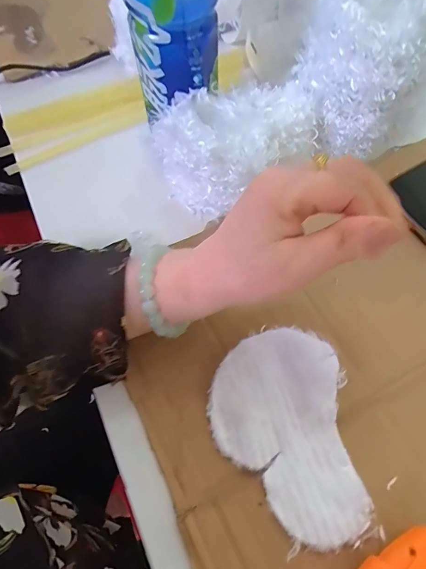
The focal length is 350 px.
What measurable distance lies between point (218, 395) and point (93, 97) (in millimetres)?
346

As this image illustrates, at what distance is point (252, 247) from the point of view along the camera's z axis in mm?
191

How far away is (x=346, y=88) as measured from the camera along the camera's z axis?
0.329 m

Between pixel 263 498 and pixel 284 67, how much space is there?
39.9 cm

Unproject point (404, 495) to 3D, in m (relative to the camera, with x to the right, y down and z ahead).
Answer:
(0.128, 0.141, 0.219)

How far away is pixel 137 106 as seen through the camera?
40.9cm

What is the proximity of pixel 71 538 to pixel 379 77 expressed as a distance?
461 mm

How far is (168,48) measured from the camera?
0.295 meters

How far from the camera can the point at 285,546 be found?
205 millimetres

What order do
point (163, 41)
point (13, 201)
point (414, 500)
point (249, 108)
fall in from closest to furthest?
point (414, 500), point (163, 41), point (249, 108), point (13, 201)

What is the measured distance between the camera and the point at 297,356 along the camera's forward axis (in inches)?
10.01

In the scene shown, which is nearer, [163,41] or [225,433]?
[225,433]

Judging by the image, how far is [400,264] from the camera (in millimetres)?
302

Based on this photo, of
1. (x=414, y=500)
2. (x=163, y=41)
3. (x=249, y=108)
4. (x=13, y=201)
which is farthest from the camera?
(x=13, y=201)

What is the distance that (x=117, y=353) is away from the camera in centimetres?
23.8

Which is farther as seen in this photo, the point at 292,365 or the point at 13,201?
the point at 13,201

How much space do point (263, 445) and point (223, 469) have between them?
0.032m

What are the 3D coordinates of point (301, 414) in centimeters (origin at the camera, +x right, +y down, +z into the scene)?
(6.2, 9.1, 23.9)

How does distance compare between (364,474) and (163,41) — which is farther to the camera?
(163,41)

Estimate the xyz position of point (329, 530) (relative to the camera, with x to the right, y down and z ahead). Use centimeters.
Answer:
(7.3, 15.4, 20.7)

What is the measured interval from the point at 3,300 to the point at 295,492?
22.5 cm

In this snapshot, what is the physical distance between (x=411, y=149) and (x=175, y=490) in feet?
1.289

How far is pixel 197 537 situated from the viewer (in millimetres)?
214
